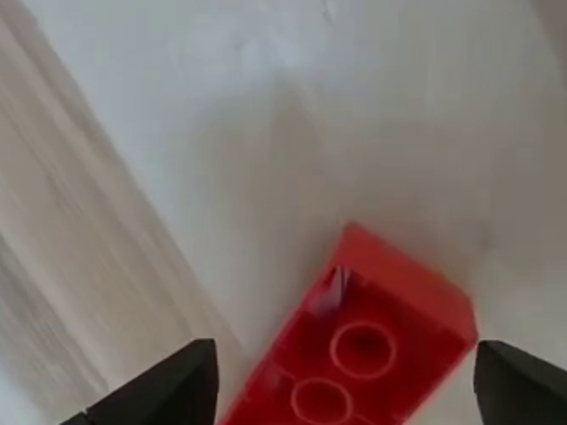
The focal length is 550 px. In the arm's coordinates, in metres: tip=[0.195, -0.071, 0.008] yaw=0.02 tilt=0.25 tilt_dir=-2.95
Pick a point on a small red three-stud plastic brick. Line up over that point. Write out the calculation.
Small red three-stud plastic brick: at (342, 393)
Spot straight below the gripper: (352, 365)
Error right in the picture: about -0.002 m
Error up in the picture: about -0.006 m
Picture right, in the arm's axes = (cos(yaw), sin(yaw)) = (cos(0.02), sin(0.02)) = (1.000, 0.020)
Picture up, in the arm's axes = (-sin(yaw), cos(yaw)) = (-0.020, 1.000)
Move = error right * picture right + error up * picture up = -0.002 * (1.000, 0.020) + (-0.006) * (-0.020, 1.000) = (-0.002, -0.006) m
Target = tip + move = (0.195, -0.071) + (-0.002, -0.006) = (0.193, -0.077) m
Distance to move = sqrt((-0.002)^2 + (-0.006)^2) = 0.006 m
Lined up before the move (within 0.02 m)? 0.006 < 0.02, so yes
